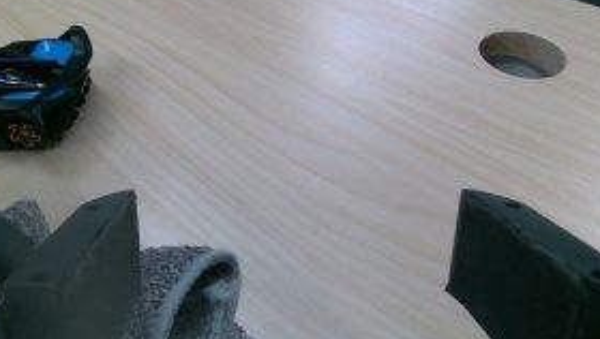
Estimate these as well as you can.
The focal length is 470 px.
Camera distance of the spot at pixel [3, 26]?
(a) 0.113m
(b) 0.188m
(c) 0.311m
=> c
The spot at pixel [243, 13]: how much farther than the spot at pixel [423, 314]?
(a) 0.143m
(b) 0.255m
(c) 0.456m
(d) 0.080m
=> a
Could you tell me how far apart the spot at pixel [3, 26] and the spot at pixel [243, 13] really are?
(a) 0.294m
(b) 0.168m
(c) 0.096m
(d) 0.512m
=> b
How far is the spot at pixel [367, 204] from me, looking through this camera?
(a) 0.217m
(b) 0.125m
(c) 0.072m
=> a
Distance of the spot at pixel [459, 13] from the lens?
(a) 0.702m
(b) 0.152m
(c) 0.327m
(d) 0.071m
=> c
How far into the scene is the spot at pixel [281, 97], counting from the camera?
(a) 0.178m
(b) 0.265m
(c) 0.119m
(d) 0.080m
=> b
